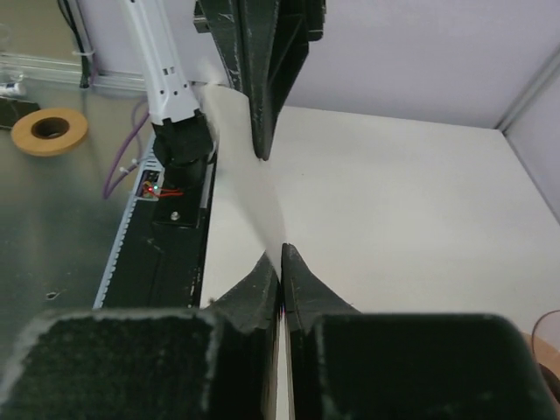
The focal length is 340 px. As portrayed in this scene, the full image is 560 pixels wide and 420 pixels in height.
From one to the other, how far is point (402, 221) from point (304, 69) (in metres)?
0.412

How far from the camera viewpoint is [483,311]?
1.786 ft

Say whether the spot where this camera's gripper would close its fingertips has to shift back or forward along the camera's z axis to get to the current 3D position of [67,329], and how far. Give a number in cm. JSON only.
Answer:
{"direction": "back", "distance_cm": 11.7}

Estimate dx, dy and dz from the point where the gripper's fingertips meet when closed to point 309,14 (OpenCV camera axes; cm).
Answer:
(1.5, -12.8, 4.1)

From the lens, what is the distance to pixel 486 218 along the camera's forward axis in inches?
26.48

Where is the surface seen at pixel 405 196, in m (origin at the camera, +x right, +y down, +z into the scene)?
(0.241, -0.031, 0.677)

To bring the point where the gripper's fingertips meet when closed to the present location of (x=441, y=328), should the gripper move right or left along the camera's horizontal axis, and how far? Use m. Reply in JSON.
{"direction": "right", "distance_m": 0.016}

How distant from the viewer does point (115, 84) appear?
0.759 m

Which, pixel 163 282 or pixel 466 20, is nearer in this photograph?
pixel 163 282

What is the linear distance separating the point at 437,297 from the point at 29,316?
23.24 inches

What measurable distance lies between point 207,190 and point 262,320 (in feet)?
1.847

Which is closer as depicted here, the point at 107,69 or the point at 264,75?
the point at 264,75

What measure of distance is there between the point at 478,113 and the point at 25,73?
1.067 m

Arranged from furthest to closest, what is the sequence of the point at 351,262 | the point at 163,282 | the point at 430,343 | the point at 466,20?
the point at 466,20
the point at 351,262
the point at 163,282
the point at 430,343

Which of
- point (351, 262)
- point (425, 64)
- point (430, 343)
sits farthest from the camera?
point (425, 64)

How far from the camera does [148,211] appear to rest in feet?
1.848

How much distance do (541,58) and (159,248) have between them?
0.893 metres

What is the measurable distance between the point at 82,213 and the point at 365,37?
0.646 metres

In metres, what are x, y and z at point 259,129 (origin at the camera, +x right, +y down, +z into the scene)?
(-0.012, -0.041, 0.173)

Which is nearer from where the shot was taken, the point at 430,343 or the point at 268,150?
the point at 430,343

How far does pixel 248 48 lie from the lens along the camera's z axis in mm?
158

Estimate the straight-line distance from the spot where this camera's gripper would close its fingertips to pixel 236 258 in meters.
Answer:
0.402

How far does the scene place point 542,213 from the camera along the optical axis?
0.706 meters

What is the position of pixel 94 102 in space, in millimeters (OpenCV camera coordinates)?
(-399, -229, 712)

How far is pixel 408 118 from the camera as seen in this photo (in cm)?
88.5

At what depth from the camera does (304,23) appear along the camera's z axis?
0.189 metres

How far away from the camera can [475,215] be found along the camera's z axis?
0.673 meters
